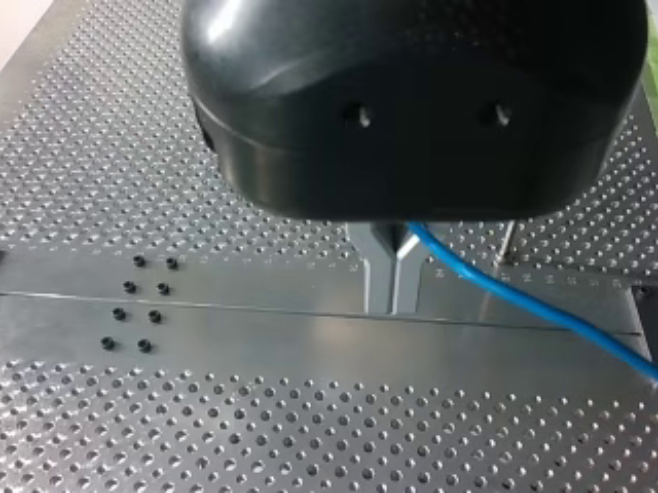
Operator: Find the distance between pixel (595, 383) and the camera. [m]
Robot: about 0.495 meters
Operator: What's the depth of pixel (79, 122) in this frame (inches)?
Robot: about 28.4 inches
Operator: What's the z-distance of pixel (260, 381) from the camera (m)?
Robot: about 0.499 meters
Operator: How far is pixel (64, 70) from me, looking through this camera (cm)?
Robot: about 79.2 centimeters
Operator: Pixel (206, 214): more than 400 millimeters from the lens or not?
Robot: yes
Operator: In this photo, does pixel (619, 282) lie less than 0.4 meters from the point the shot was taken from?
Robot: no
